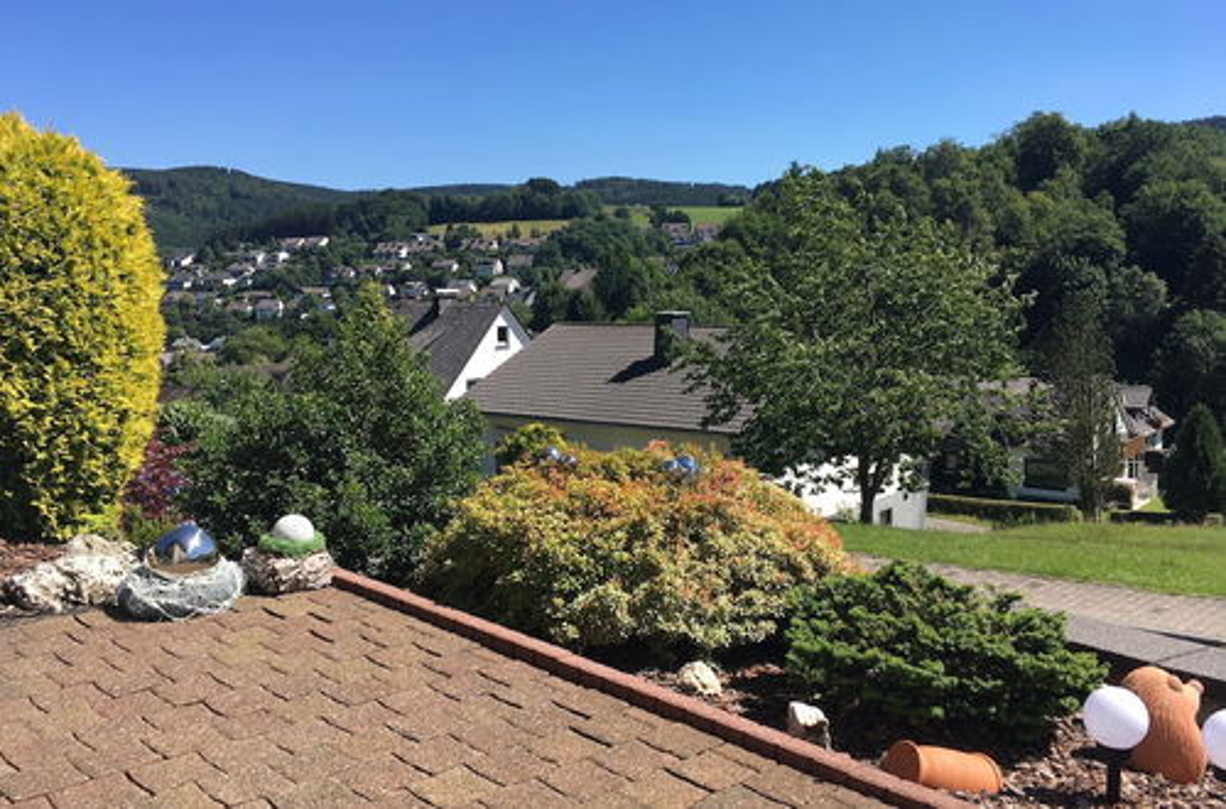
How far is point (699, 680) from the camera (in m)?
5.25
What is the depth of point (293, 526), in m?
6.58
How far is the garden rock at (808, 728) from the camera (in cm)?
454.3
